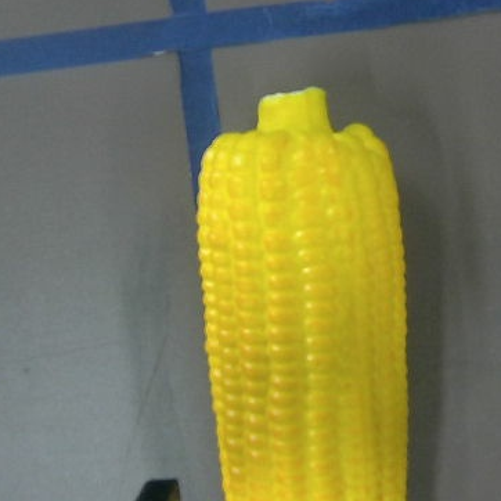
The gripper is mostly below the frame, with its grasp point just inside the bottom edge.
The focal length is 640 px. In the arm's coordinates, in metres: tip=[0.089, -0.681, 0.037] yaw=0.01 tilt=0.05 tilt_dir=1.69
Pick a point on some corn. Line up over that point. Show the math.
Corn: at (301, 255)
Going straight down, the gripper lands at: (369, 492)
Gap right in the picture ≈ -0.015 m
Gap up in the picture ≈ 0.061 m
Picture right, in the arm's axes = (cos(yaw), sin(yaw)) = (cos(0.01), sin(0.01)) = (1.000, 0.010)
Picture up, in the arm's axes = (-sin(yaw), cos(yaw)) = (-0.010, 1.000)
Move = gap right · picture right + gap up · picture up = -0.015 · (1.000, 0.010) + 0.061 · (-0.010, 1.000) = (-0.016, 0.061) m
New position = tip + move = (0.089, -0.681) + (-0.016, 0.061) = (0.073, -0.620) m
Distance to move = √((-0.016)² + 0.061²) = 0.063 m
Lined up before moving (within 0.02 m)? 0.063 ≥ 0.02, so no
